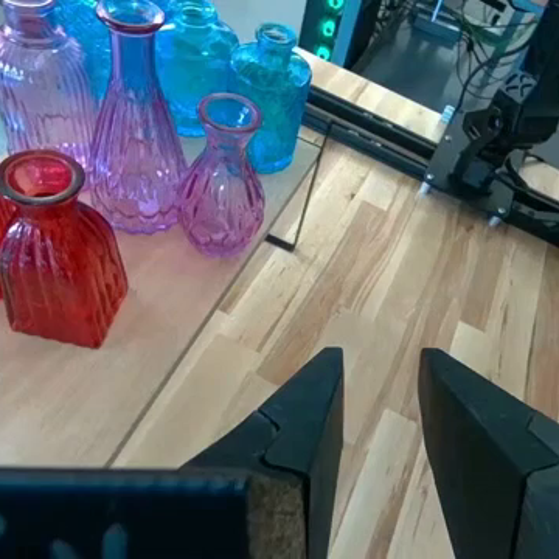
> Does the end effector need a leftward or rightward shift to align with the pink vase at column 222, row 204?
Left.
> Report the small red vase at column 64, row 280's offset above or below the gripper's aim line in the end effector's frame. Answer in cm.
Down: 3.0 centimeters.
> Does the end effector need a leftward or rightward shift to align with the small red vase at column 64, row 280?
Left.
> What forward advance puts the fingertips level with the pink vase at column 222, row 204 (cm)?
22.3 centimeters.
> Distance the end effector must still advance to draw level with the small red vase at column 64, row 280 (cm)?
14.5 centimeters.
